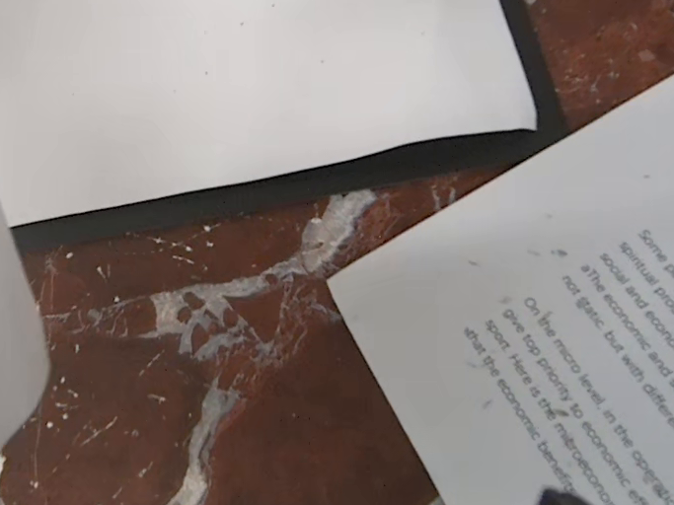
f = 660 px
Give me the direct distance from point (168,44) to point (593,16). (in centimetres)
15.0 centimetres.
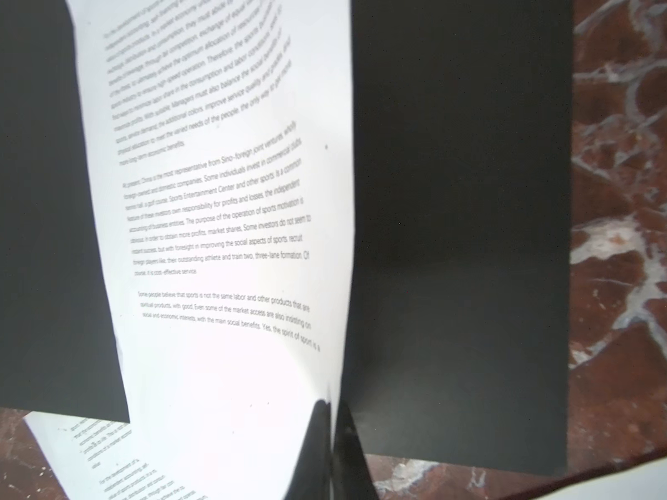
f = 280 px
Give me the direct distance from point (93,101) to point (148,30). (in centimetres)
5.9 centimetres.
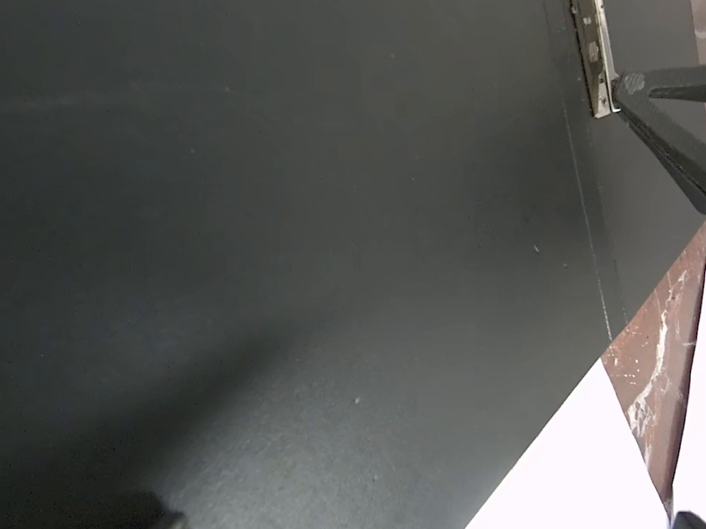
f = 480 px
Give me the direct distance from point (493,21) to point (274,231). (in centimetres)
12.4 centimetres.
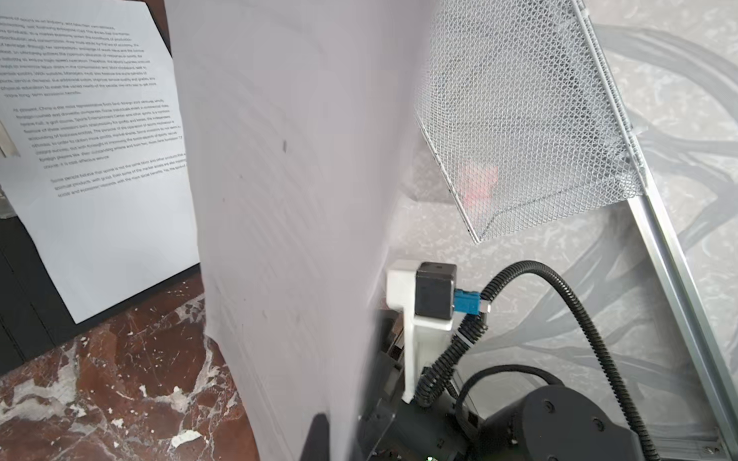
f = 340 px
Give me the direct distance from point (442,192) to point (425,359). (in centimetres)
37.7 centimetres.
